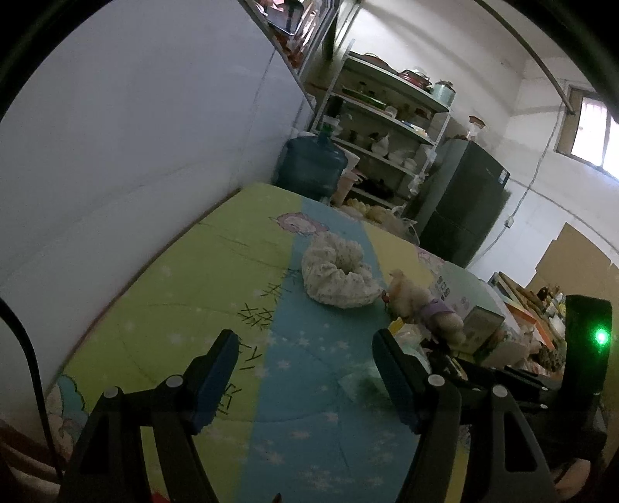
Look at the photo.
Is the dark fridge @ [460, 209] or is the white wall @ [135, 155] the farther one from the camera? The dark fridge
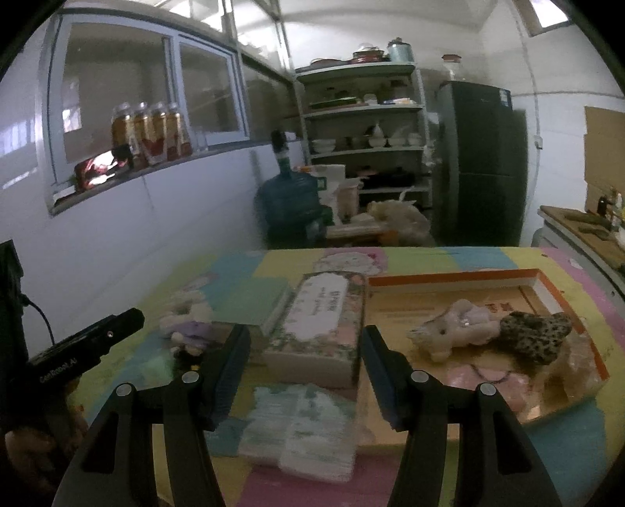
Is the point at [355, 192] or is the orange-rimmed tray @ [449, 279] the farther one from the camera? The point at [355, 192]
